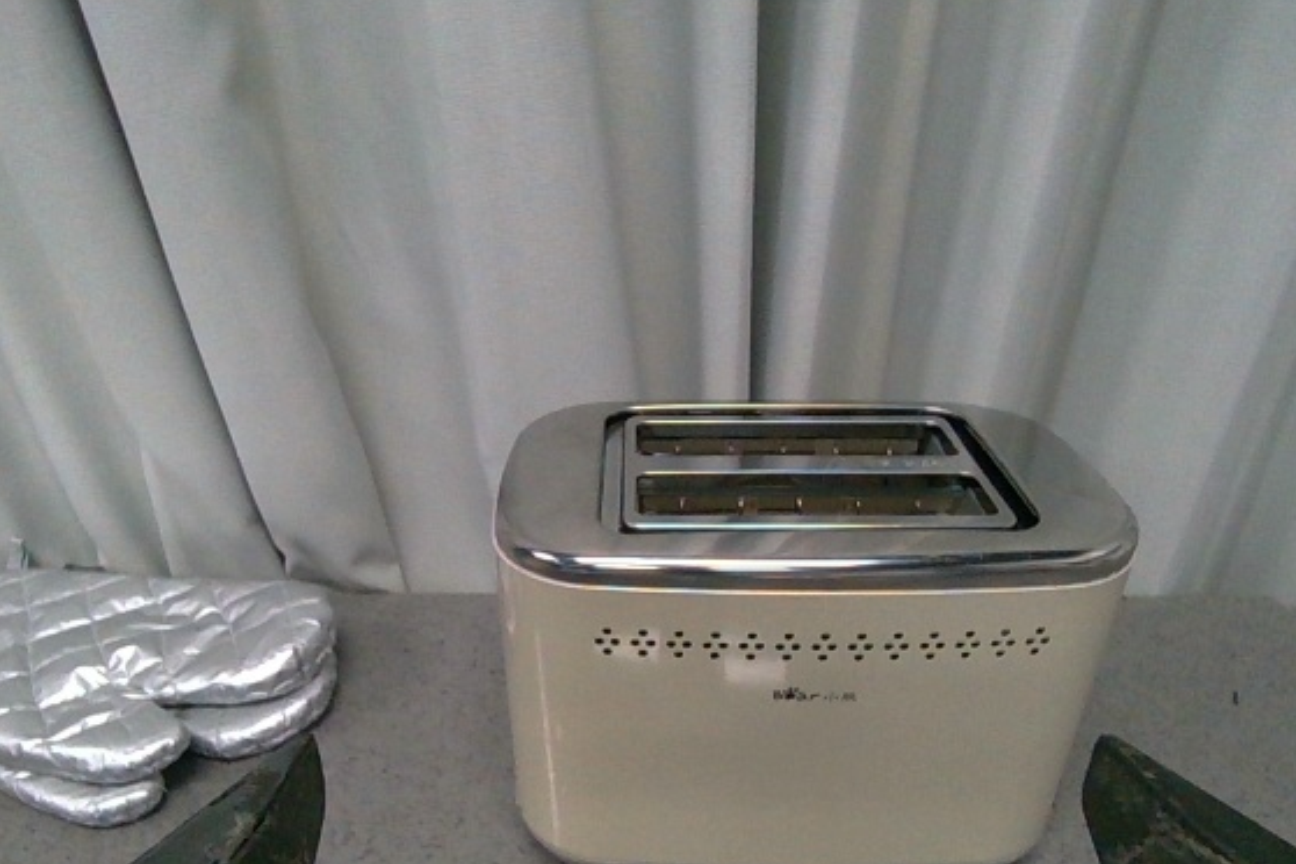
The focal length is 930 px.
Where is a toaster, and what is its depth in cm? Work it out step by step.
Location: (816, 649)
Endpoints: (505, 642), (1106, 642)
Apparent size = 1106 - 505 = 601 px
Physical size ≈ 23.3 cm
Depth = focal length * physical size / apparent size = 930 * 23.3 / 601 = 36.1 cm
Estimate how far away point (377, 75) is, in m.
0.491
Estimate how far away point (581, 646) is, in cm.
34.8
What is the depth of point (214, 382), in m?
0.540
